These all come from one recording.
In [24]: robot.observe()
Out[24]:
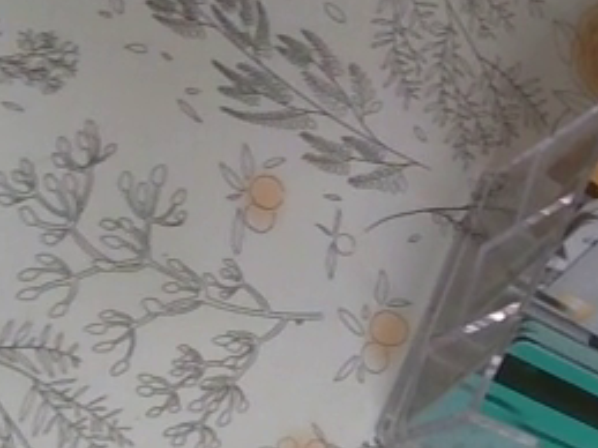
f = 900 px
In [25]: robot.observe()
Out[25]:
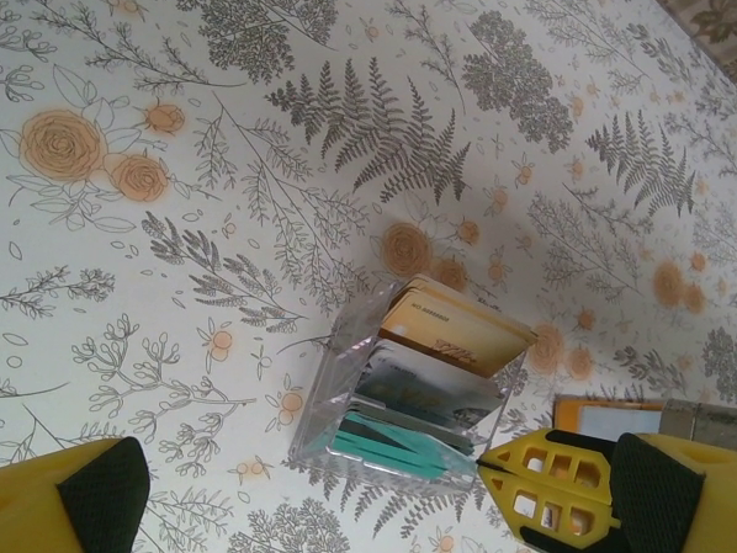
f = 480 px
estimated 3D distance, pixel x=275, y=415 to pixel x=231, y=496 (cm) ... 5.2
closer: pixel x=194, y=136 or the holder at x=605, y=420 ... pixel x=194, y=136
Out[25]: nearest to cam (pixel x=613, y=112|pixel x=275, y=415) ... pixel x=275, y=415
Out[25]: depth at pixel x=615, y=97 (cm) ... 45.4
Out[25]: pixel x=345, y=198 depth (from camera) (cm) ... 32.6
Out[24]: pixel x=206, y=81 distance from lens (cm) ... 27.1
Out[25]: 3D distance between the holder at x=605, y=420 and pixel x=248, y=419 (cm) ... 29.5
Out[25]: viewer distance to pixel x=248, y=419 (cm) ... 28.6
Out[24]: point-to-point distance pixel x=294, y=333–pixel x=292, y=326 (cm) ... 0.2
